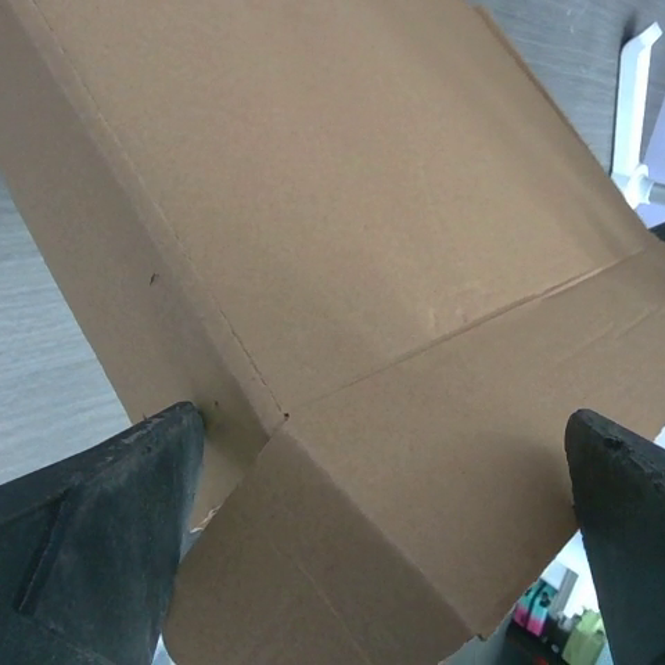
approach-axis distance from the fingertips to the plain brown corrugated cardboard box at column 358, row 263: 4.0 cm.
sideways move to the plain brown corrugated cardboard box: Left 0.7 cm.
